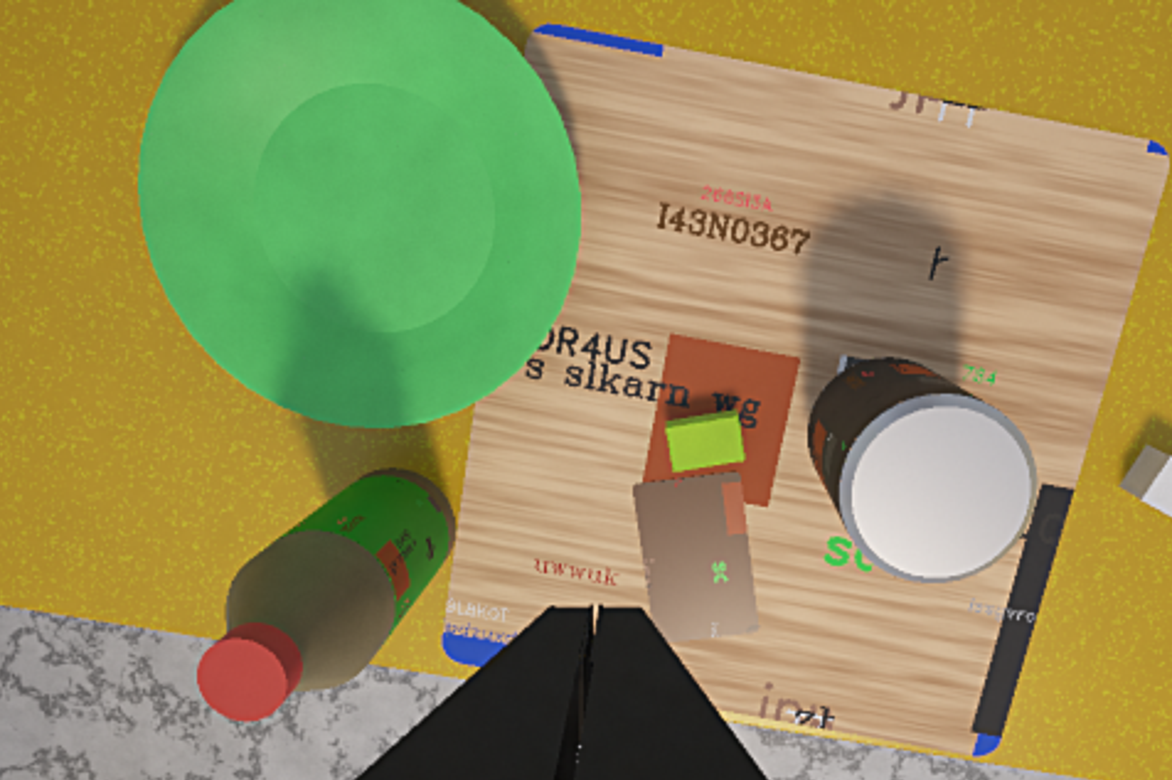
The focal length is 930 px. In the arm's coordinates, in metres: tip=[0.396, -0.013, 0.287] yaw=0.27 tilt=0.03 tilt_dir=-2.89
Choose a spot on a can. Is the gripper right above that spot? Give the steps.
Can: at (922, 471)
Spot straight below the gripper: (659, 372)
Gap right in the image ≈ 0.102 m
Gap up in the image ≈ -0.019 m
Image right, in the arm's axes = (cos(yaw), sin(yaw)) = (cos(0.27), sin(0.27)) = (0.964, 0.267)
Image up, in the arm's axes = (-sin(yaw), cos(yaw)) = (-0.267, 0.964)
Move = gap right × image right + gap up × image up = 0.102 × (0.964, 0.267) + (-0.019) × (-0.267, 0.964) = (0.103, 0.009) m
Goal = tip + move = (0.396, -0.013) + (0.103, 0.009) = (0.499, -0.004) m
Distance to move = √(0.103² + 0.009²) = 0.103 m
Lined up (within 0.02 m)? 0.103 ≥ 0.02, so no
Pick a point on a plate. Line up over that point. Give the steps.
Plate: at (360, 205)
Spot straight below the gripper: (659, 372)
Gap right in the image ≈ -0.139 m
Gap up in the image ≈ 0.076 m
Image right, in the arm's axes = (cos(yaw), sin(yaw)) = (cos(0.27), sin(0.27)) = (0.964, 0.267)
Image up, in the arm's axes = (-sin(yaw), cos(yaw)) = (-0.267, 0.964)
Move = gap right × image right + gap up × image up = -0.139 × (0.964, 0.267) + 0.076 × (-0.267, 0.964) = (-0.154, 0.036) m
Goal = tip + move = (0.396, -0.013) + (-0.154, 0.036) = (0.242, 0.023) m
Distance to move = √((-0.154)² + 0.036²) = 0.158 m
Lined up already (within 0.02 m)? 0.158 ≥ 0.02, so no
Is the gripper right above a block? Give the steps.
Block: at (705, 441)
Spot straight below the gripper: (659, 372)
Gap right in the image ≈ 0.023 m
Gap up in the image ≈ -0.030 m
Image right, in the arm's axes = (cos(yaw), sin(yaw)) = (cos(0.27), sin(0.27)) = (0.964, 0.267)
Image up, in the arm's axes = (-sin(yaw), cos(yaw)) = (-0.267, 0.964)
Move = gap right × image right + gap up × image up = 0.023 × (0.964, 0.267) + (-0.030) × (-0.267, 0.964) = (0.030, -0.023) m
Goal = tip + move = (0.396, -0.013) + (0.030, -0.023) = (0.426, -0.036) m
Distance to move = √(0.030² + (-0.023)²) = 0.038 m
Lined up (within 0.02 m)? 0.038 ≥ 0.02, so no
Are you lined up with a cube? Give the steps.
Cube: at (1165, 483)
Spot straight below the gripper: (659, 372)
Gap right in the image ≈ 0.237 m
Gap up in the image ≈ -0.045 m
Image right, in the arm's axes = (cos(yaw), sin(yaw)) = (cos(0.27), sin(0.27)) = (0.964, 0.267)
Image up, in the arm's axes = (-sin(yaw), cos(yaw)) = (-0.267, 0.964)
Move = gap right × image right + gap up × image up = 0.237 × (0.964, 0.267) + (-0.045) × (-0.267, 0.964) = (0.240, 0.020) m
Goal = tip + move = (0.396, -0.013) + (0.240, 0.020) = (0.636, 0.007) m
Distance to move = √(0.240² + 0.020²) = 0.241 m
Lined up (within 0.02 m)? 0.241 ≥ 0.02, so no
